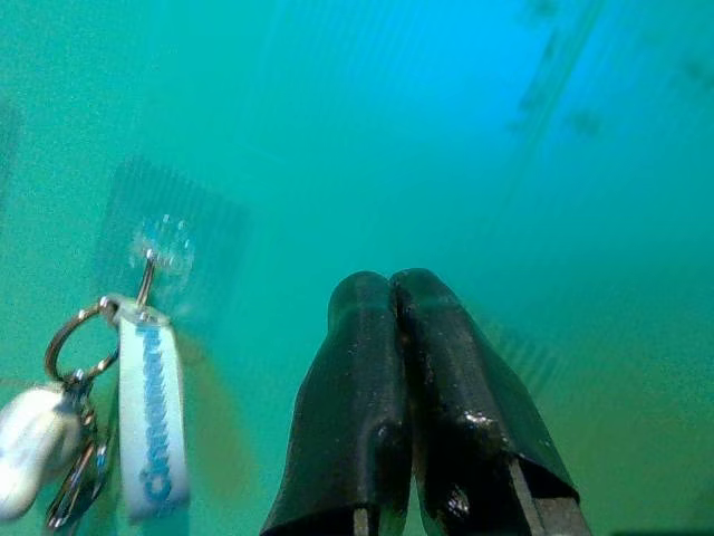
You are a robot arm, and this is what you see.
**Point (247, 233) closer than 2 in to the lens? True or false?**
False

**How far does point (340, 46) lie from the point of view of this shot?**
~4.7 in

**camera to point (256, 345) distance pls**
~5.2 in

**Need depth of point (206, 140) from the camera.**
~5.3 in

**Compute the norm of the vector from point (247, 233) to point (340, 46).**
~2.3 in

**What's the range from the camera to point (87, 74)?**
~5.8 in

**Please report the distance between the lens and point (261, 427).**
~5.3 in

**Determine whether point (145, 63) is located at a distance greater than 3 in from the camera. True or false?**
True

